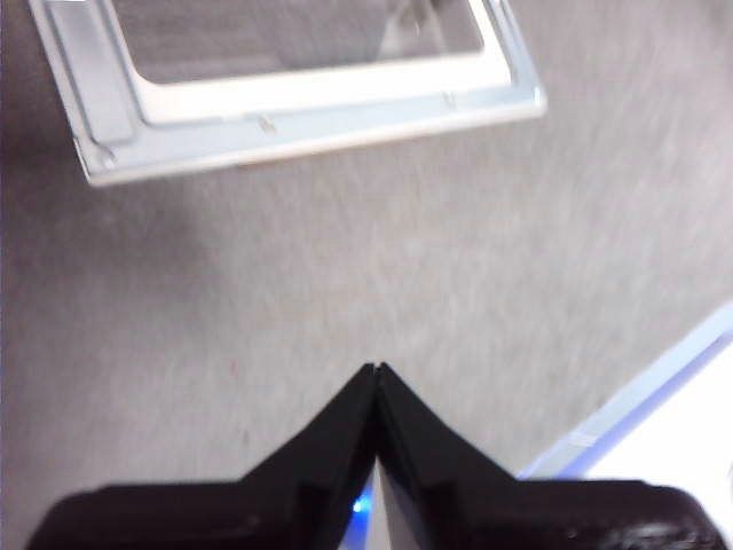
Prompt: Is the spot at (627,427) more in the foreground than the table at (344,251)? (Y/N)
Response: N

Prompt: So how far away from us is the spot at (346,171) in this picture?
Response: 33.0 centimetres

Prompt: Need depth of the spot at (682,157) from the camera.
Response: 51.5 centimetres

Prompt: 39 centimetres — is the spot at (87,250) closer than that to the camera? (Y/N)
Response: Y

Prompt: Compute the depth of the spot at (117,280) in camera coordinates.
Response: 25.6 centimetres

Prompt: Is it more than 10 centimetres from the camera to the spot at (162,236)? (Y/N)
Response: Y

